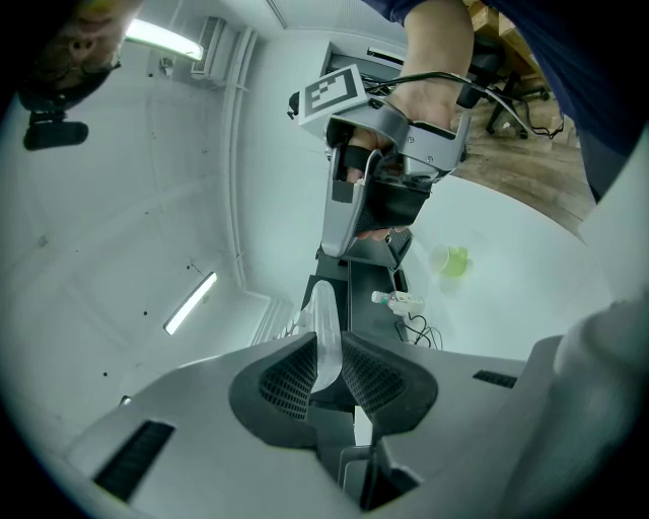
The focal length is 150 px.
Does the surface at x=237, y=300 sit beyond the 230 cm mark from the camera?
Yep
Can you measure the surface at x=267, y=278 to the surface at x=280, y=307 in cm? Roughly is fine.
roughly 84 cm
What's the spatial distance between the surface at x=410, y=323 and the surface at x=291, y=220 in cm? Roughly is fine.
Approximately 246 cm.
